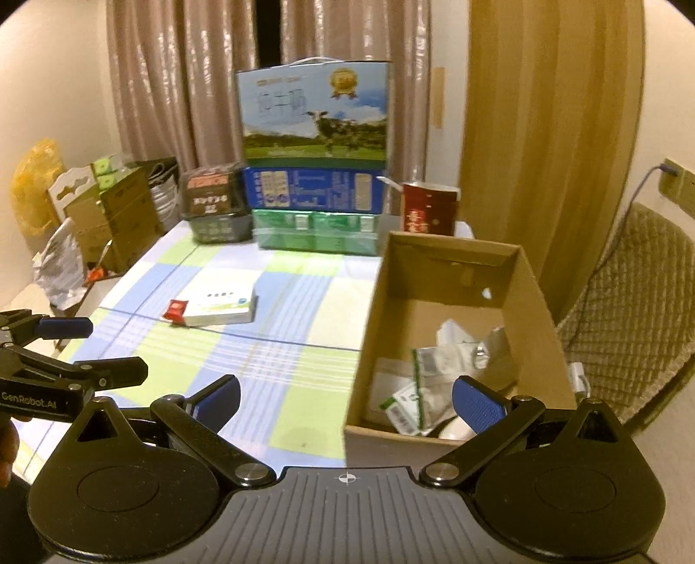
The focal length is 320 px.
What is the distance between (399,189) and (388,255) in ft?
0.482

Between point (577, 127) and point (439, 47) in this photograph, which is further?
point (439, 47)

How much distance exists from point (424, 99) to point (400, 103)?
0.401 ft

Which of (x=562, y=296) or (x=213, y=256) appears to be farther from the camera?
(x=562, y=296)

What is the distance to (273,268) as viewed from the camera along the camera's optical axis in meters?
0.652

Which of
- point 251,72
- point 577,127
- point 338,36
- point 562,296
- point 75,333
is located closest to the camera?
point 75,333

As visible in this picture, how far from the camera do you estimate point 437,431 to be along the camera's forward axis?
325 mm

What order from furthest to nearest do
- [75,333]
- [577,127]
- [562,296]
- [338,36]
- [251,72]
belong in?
[338,36] → [562,296] → [577,127] → [251,72] → [75,333]

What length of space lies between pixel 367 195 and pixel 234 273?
1.011 ft

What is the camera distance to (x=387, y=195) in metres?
0.594

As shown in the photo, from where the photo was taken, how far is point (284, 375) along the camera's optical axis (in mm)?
448

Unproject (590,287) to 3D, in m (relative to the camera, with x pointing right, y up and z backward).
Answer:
(0.683, 0.034, -0.722)

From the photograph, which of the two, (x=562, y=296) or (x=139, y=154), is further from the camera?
(x=139, y=154)

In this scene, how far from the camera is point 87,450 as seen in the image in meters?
0.046

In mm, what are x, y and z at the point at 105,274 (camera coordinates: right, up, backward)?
(-1011, 108, -1088)

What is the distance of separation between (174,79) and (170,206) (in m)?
0.727

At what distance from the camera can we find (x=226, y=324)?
52.9 cm

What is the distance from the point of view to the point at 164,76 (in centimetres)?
125.1

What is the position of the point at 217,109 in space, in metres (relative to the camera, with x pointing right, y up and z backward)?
(-0.681, 1.011, -1.411)

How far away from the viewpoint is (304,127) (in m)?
0.519

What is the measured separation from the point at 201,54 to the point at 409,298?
64.95 inches

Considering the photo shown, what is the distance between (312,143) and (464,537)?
1.966 ft

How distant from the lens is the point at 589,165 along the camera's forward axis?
61.5cm
